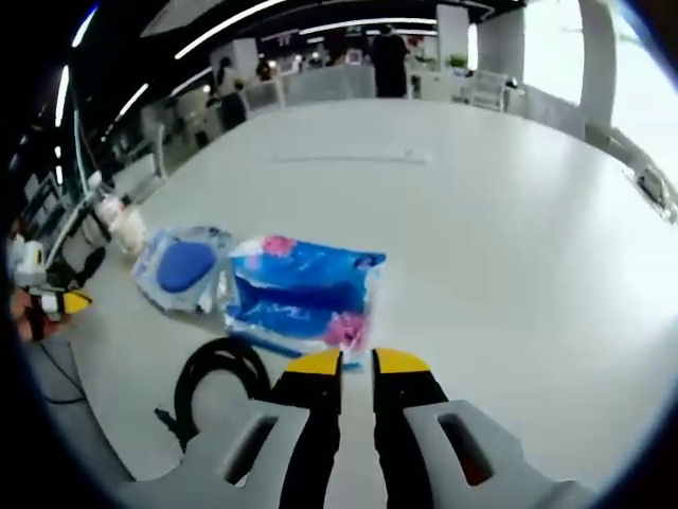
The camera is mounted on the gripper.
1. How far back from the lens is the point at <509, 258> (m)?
Around 0.187 m
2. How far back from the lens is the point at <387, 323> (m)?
Around 0.164 m
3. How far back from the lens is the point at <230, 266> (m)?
Around 0.181 m
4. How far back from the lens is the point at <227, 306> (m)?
Around 0.172 m
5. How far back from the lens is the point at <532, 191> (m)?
Around 0.258 m
